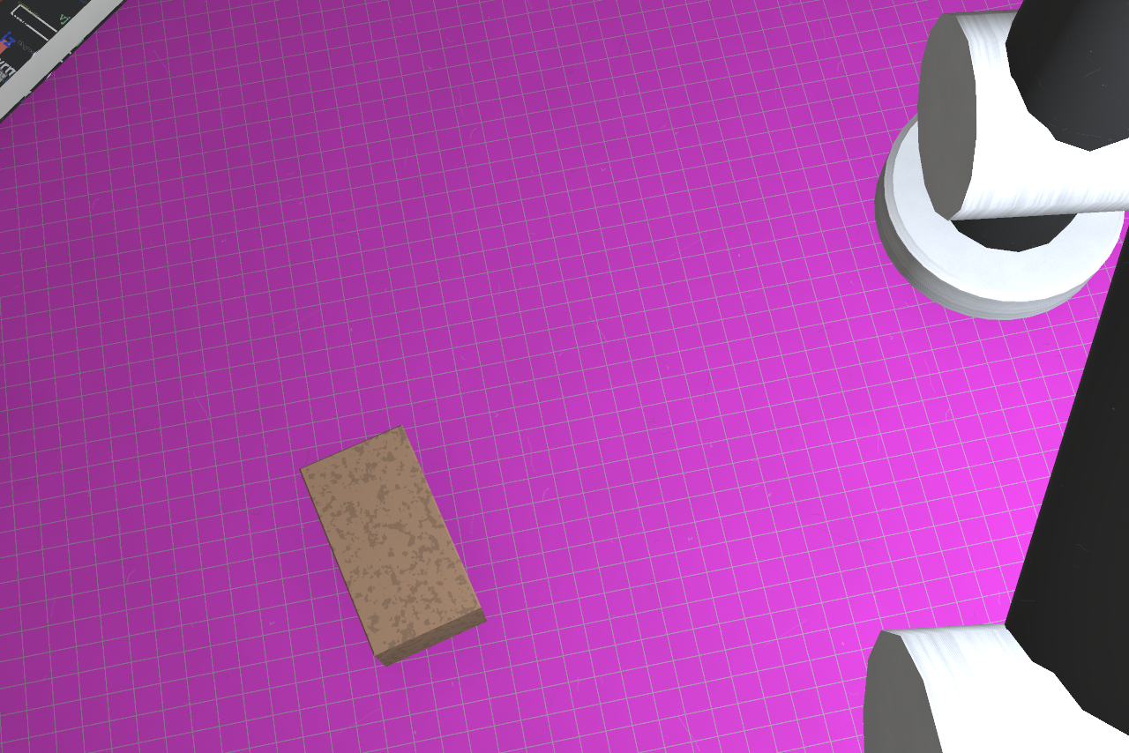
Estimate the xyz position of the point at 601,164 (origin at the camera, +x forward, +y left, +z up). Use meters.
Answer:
(0.783, -0.022, 0.124)

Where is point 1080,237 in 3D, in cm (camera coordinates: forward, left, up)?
(72.4, -27.9, 7.5)

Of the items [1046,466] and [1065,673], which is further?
[1046,466]

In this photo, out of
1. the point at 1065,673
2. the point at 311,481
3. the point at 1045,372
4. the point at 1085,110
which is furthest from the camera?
the point at 1045,372

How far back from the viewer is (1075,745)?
1.059 feet

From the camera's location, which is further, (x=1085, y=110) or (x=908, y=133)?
(x=908, y=133)

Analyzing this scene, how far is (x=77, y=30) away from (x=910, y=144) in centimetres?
49.6

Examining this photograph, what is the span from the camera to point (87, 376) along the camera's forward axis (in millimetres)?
744

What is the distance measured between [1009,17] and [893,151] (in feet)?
0.42

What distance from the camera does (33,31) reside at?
79.0 cm

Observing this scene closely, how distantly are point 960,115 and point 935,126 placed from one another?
0.140ft

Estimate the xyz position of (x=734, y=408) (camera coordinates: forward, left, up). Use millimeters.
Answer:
(732, -93, -18)

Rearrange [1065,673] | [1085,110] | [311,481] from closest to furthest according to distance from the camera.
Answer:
[1065,673] → [1085,110] → [311,481]

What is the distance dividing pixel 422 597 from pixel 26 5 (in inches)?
17.20

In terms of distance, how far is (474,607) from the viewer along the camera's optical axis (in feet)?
2.15

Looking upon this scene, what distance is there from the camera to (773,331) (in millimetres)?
747

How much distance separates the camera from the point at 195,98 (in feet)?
2.63

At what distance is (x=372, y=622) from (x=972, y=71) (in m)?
0.38

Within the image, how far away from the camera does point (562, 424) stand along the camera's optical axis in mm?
731

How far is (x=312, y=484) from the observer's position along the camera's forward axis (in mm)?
676

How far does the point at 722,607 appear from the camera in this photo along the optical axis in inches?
27.43

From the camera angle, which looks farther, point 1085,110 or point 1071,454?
point 1085,110

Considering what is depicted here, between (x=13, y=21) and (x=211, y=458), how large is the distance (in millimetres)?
296
